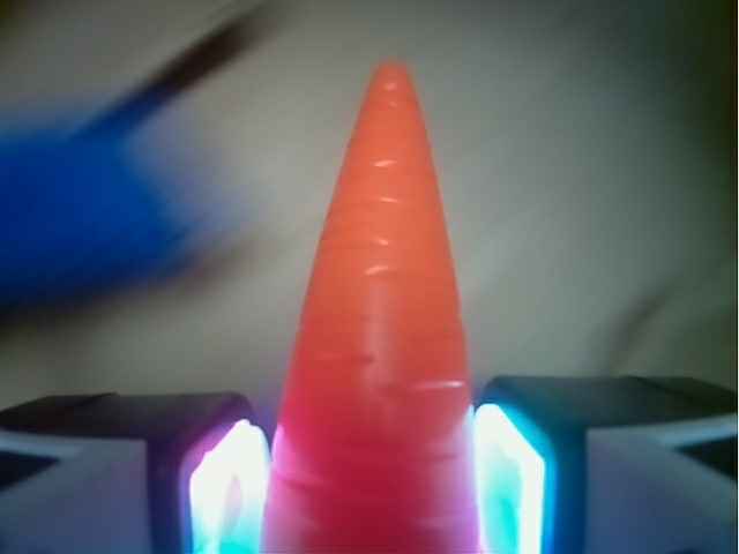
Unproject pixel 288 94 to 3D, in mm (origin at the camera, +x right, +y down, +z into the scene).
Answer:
(-14, -41, 81)

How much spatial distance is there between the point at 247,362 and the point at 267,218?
29 millimetres

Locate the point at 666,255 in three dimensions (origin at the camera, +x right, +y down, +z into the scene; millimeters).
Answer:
(64, -5, 73)

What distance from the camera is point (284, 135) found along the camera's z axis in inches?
3.14

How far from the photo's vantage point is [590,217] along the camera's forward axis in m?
0.075

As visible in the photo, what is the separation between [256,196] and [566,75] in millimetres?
72

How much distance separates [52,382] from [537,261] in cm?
10.0

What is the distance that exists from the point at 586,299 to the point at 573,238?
0.012 m

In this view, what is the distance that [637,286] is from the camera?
72mm

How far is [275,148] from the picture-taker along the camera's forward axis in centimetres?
7.9

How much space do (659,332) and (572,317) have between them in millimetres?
18

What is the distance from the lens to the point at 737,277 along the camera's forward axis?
71 mm

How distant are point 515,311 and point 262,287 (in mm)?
49

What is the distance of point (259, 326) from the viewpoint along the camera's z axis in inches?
2.92

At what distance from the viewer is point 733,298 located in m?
0.071

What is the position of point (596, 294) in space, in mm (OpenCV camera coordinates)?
(48, 2, 72)

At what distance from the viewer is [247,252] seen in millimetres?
76

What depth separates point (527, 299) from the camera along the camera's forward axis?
0.073m
